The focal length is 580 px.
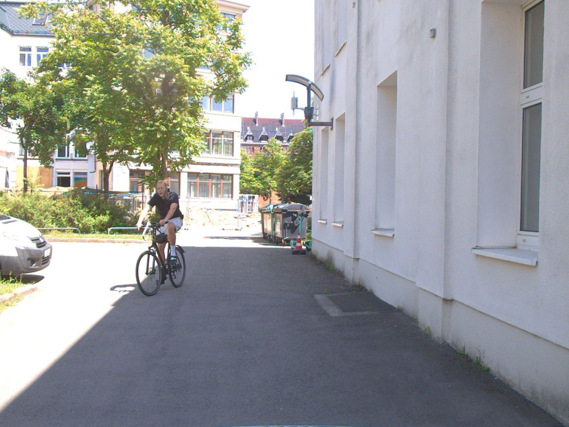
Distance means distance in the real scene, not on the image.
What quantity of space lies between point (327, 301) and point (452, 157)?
3509 mm

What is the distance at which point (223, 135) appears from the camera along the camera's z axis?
2330 inches

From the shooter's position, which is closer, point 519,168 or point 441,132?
point 519,168

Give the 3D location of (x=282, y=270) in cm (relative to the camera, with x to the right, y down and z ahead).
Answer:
(-5, 121, 1295)

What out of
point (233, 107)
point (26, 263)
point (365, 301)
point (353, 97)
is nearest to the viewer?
point (365, 301)

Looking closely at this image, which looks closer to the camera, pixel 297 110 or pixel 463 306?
pixel 463 306

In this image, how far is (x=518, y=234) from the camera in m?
5.64

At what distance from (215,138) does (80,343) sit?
53104 mm

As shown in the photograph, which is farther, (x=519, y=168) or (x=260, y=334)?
(x=260, y=334)

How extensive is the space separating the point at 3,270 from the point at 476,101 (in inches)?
324

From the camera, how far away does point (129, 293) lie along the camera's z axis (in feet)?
31.7

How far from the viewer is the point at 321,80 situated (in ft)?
51.2

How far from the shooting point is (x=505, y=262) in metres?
5.13

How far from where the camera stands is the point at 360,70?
10577 mm

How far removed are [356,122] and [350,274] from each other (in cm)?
273

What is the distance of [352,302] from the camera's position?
28.8 ft

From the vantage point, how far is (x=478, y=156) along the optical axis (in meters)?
5.71

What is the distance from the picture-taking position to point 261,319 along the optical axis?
7620 mm

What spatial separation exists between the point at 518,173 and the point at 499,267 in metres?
0.98

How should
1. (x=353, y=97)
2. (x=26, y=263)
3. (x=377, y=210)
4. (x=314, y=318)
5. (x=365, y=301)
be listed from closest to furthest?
(x=314, y=318) < (x=365, y=301) < (x=377, y=210) < (x=26, y=263) < (x=353, y=97)

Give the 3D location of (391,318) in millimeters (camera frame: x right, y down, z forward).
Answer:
(1376, 1294, 7538)

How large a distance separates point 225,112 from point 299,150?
620 inches

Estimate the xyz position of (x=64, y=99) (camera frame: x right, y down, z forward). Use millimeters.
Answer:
(-10418, -5146, 27213)
